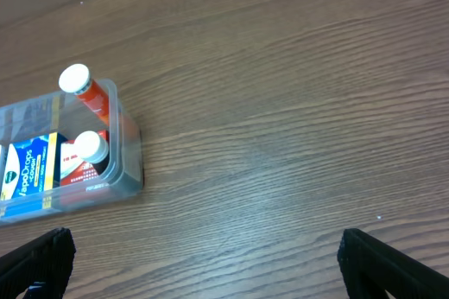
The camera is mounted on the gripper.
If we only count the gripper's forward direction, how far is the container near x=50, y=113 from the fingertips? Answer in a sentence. To be level with the container near x=50, y=113, the gripper must still advance 0.29 m.
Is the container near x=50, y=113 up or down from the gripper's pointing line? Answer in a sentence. To aim directly at the container near x=50, y=113, the end effector must shift, in its own frame, down.
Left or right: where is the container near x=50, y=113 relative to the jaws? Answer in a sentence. Relative to the end effector, the container near x=50, y=113 falls on the left.
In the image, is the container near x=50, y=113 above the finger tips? Yes.
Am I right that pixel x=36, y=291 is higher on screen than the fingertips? No.
